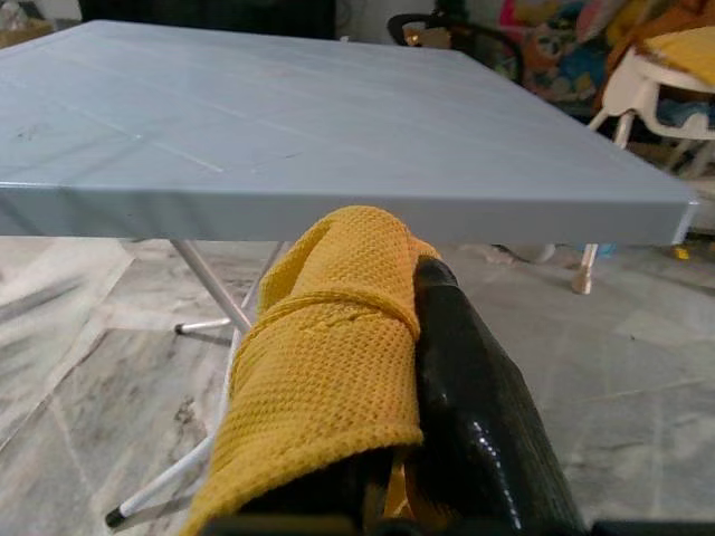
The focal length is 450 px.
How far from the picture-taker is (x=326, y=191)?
35.0 centimetres

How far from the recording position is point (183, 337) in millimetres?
1282

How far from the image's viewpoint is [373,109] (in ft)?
1.82

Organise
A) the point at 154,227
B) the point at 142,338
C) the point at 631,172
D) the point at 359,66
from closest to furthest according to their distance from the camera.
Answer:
the point at 154,227 → the point at 631,172 → the point at 359,66 → the point at 142,338

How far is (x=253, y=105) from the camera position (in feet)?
1.74

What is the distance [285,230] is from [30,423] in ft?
3.37

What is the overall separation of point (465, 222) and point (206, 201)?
0.20 meters

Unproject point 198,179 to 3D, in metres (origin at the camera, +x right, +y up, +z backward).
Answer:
(-0.123, 0.066, -0.352)

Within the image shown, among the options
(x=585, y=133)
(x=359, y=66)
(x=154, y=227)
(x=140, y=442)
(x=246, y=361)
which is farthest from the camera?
(x=140, y=442)

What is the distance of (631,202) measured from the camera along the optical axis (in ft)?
1.25

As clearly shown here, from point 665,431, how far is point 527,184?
1.07 meters

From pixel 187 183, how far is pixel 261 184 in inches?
2.20

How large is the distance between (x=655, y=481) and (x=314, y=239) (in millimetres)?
1231

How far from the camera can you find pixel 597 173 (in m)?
0.43

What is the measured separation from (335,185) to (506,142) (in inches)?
9.13

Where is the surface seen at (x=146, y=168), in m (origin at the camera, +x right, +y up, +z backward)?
(-0.169, 0.077, -0.364)

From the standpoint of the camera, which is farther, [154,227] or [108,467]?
[108,467]

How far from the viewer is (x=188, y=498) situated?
906mm

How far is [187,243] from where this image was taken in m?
0.61

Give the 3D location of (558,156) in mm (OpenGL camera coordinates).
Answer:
(205, 109, -459)

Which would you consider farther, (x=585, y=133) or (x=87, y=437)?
(x=87, y=437)

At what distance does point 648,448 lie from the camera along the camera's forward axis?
1.07 meters
